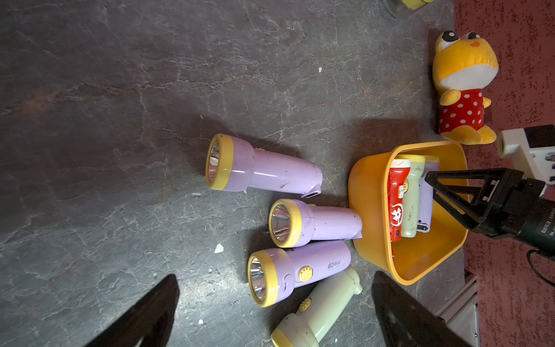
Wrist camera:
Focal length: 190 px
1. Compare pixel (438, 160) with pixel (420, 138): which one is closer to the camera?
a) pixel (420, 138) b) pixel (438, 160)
b)
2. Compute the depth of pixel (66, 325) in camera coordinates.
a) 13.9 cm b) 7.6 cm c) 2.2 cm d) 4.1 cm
a)
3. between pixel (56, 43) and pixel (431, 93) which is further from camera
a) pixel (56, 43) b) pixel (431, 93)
b)
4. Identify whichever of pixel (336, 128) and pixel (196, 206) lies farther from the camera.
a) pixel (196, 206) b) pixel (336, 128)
b)
